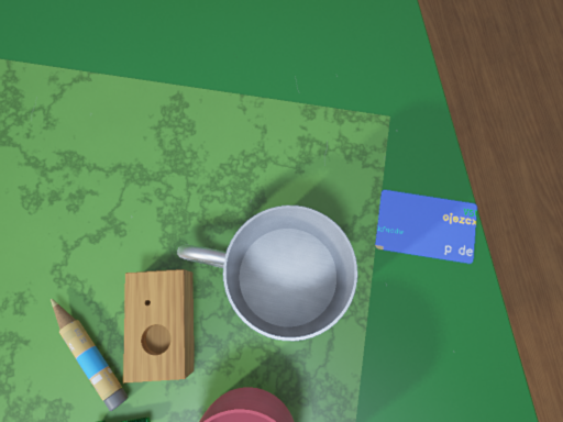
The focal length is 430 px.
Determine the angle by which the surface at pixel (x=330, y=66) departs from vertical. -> Roughly 90 deg
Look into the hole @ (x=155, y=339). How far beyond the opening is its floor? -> Roughly 1.3 cm
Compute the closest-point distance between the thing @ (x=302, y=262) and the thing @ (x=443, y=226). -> Roughly 3.9 cm
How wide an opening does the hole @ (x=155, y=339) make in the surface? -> Roughly 2.3 cm
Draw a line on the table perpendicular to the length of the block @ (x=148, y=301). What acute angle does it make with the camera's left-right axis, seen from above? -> Roughly 5 deg
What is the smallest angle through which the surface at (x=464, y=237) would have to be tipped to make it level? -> Roughly 0 deg
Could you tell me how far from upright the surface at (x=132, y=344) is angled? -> Roughly 90 deg
